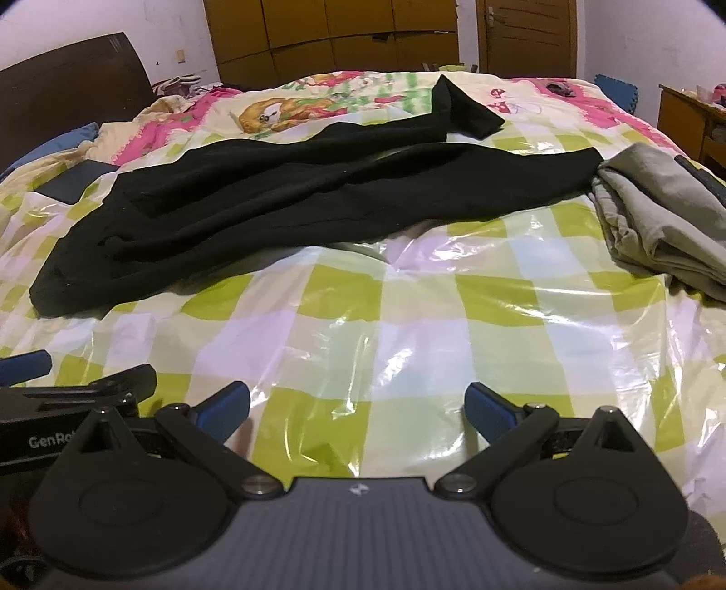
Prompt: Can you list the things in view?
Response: There is a black garment, a folded grey cloth, a checked plastic sheet, a patterned bedspread, a dark headboard, brown cabinets, a brown door, a piece of wooden furniture and a black gripper with blue pads.

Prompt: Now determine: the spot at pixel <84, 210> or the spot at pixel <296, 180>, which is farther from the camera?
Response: The spot at pixel <84, 210>

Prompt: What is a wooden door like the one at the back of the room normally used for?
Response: It is used to close off or give access to a room.

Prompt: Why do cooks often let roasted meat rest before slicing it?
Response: Resting helps the meat hold on to its juices when it is cut.

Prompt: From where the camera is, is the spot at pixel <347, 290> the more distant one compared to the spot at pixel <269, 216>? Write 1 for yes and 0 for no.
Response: 0

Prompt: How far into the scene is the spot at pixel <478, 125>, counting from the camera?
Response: 49.0 cm

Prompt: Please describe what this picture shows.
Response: A robot gripper faces a bed covered with a shiny checked plastic sheet, with a long black garment spread across it and a folded grey cloth on the right.

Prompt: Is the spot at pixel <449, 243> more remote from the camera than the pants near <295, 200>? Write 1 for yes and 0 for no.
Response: 0

